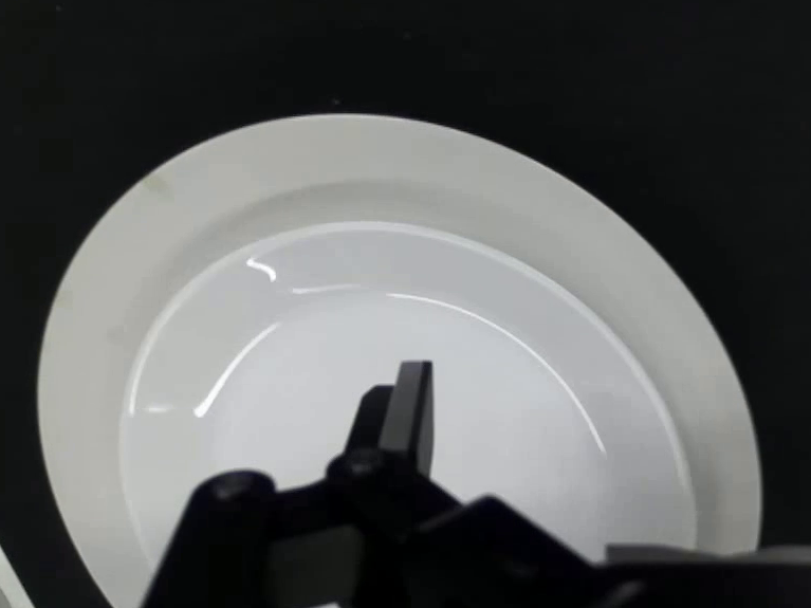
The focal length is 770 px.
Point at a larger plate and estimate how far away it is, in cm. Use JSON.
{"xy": [327, 157], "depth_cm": 21.3}
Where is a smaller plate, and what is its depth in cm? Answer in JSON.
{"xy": [497, 342], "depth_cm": 23.8}
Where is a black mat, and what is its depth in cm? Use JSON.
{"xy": [476, 14], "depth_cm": 21.5}
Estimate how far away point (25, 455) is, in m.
0.29
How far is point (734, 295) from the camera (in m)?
0.24
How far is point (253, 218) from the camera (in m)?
0.23
